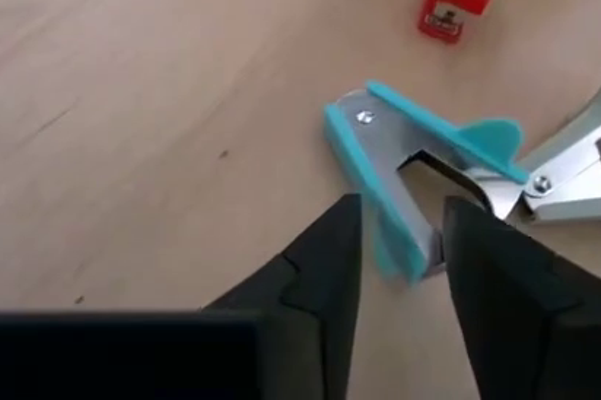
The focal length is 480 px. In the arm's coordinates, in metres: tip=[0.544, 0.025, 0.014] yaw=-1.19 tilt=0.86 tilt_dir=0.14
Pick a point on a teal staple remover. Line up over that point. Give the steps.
Teal staple remover: pixel (394, 232)
Going straight down, the gripper lands at: (402, 221)
Error right in the picture ≈ -0.001 m
Error up in the picture ≈ -0.002 m
Picture right, in the arm's axes = (cos(yaw), sin(yaw)) = (cos(-1.19), sin(-1.19)) = (0.372, -0.928)
Picture up, in the arm's axes = (-sin(yaw), cos(yaw)) = (0.928, 0.372)
Move = error right × picture right + error up × picture up = -0.001 × (0.372, -0.928) + (-0.002) × (0.928, 0.372) = (-0.002, 0.000) m
Target = tip + move = (0.544, 0.025) + (-0.002, 0.000) = (0.542, 0.025) m
Distance to move = √((-0.002)² + 0.000²) = 0.002 m
Lined up already (within 0.02 m)? 0.002 < 0.02, so yes
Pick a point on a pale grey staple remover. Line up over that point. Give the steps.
Pale grey staple remover: pixel (597, 168)
Going straight down, the gripper lands at: (402, 221)
Error right in the picture ≈ 0.062 m
Error up in the picture ≈ 0.021 m
Picture right, in the arm's axes = (cos(yaw), sin(yaw)) = (cos(-1.19), sin(-1.19)) = (0.372, -0.928)
Picture up, in the arm's axes = (-sin(yaw), cos(yaw)) = (0.928, 0.372)
Move = error right × picture right + error up × picture up = 0.062 × (0.372, -0.928) + 0.021 × (0.928, 0.372) = (0.043, -0.050) m
Target = tip + move = (0.544, 0.025) + (0.043, -0.050) = (0.587, -0.025) m
Distance to move = √(0.043² + (-0.050)²) = 0.066 m
Lined up already (within 0.02 m)? 0.066 ≥ 0.02, so no
